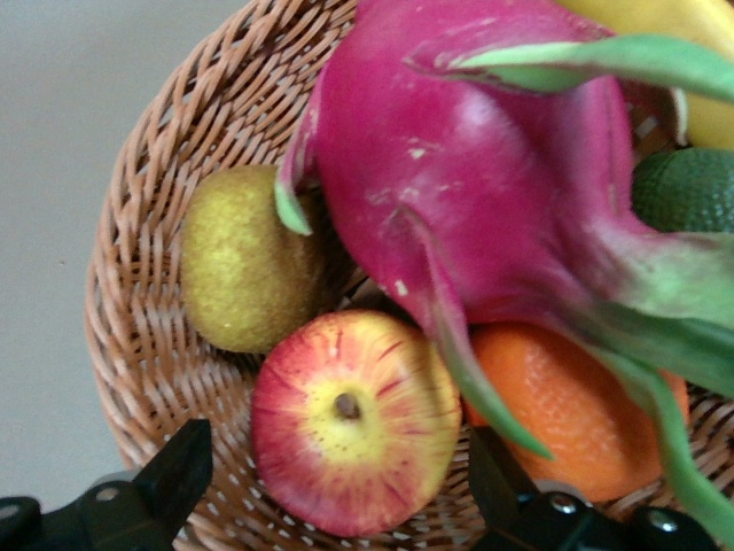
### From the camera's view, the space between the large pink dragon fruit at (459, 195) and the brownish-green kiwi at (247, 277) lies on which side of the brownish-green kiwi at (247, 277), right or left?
right

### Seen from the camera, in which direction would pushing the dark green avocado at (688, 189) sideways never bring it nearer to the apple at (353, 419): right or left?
right

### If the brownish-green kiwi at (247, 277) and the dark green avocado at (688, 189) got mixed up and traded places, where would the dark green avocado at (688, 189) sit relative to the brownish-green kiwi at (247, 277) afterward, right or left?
left

